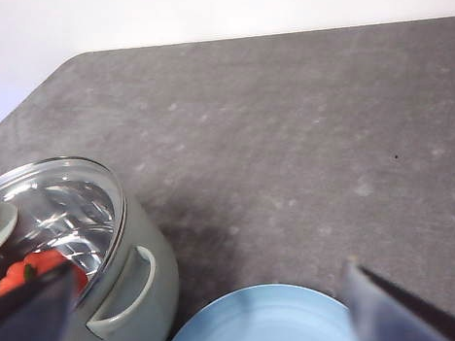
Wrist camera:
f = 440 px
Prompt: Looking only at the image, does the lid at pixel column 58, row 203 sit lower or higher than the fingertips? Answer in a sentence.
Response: The lid at pixel column 58, row 203 is higher in the image.

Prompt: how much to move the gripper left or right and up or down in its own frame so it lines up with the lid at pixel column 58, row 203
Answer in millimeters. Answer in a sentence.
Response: To line the gripper up with the lid at pixel column 58, row 203 in its own frame, it should move 162mm left and 115mm down.

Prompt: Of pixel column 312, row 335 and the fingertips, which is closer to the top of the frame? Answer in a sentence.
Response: The fingertips are closer to the top edge than pixel column 312, row 335.

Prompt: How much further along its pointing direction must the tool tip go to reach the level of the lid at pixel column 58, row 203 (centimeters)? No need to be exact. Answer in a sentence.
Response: The approach depth from the fingertips to the lid at pixel column 58, row 203 is about 32cm.

